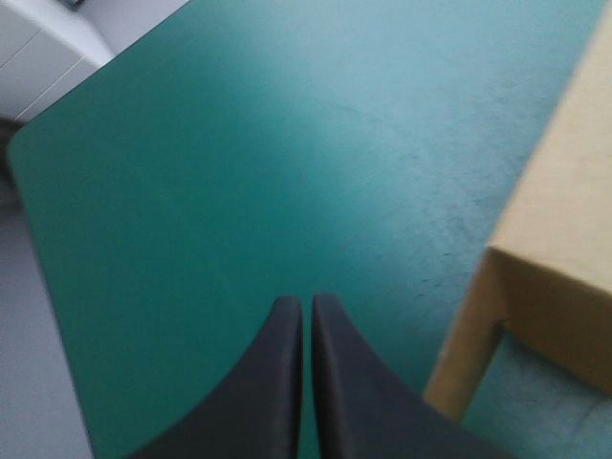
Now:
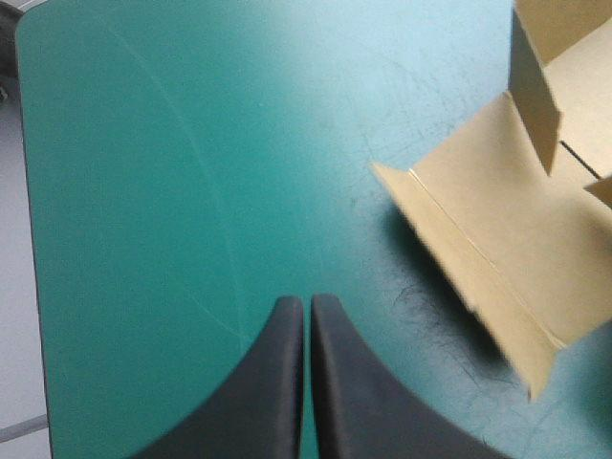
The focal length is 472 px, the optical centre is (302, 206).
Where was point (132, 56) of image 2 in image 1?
[113, 152]
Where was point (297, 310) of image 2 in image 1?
on the gripper
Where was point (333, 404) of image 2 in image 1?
on the gripper
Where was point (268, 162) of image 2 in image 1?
[253, 220]
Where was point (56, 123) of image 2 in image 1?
[60, 230]
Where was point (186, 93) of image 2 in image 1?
[167, 174]
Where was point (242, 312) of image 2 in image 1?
hidden
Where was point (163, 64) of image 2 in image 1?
[141, 153]
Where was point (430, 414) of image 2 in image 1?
on the gripper
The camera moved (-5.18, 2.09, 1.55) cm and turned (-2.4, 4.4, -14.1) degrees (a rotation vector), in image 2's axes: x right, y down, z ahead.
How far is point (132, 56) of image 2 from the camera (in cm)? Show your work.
Match in image 1: (113, 152)
Lens distortion: small
Without the rotation = (113, 152) rotated by (2.4, -4.4, 14.1) degrees = (91, 79)
Shift in x = 91 - 132 = -41 px
Pixels from centre = 91 - 302 = -211 px
Depth = (focal length * move right - pixels from centre * move ahead) / shift = (472 * (-5.18) - (-211) * 1.55) / (-41) = (-2444.96 - (-327.05)) / (-41) = -2117.91 / (-41) = 51.7 cm
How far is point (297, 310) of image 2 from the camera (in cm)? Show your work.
Match in image 1: it moves with the camera, so can't triangulate
Estimated depth: about 10.7 cm
